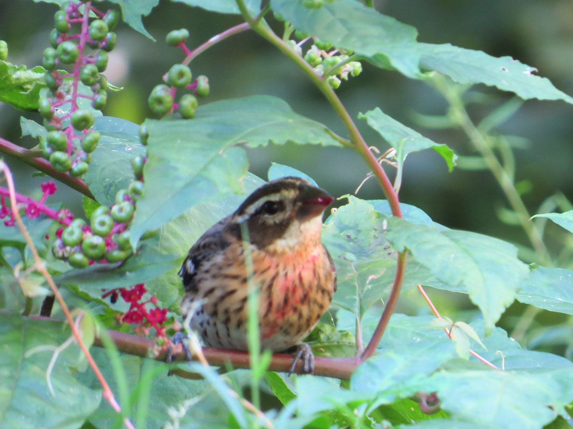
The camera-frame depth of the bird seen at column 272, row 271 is 630mm.
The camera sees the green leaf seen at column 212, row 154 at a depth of 454mm.
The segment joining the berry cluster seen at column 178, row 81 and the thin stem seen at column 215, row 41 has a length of 27mm.
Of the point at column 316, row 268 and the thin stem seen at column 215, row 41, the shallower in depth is the thin stem seen at column 215, row 41.
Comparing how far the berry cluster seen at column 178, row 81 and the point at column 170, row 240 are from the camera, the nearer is the berry cluster seen at column 178, row 81.
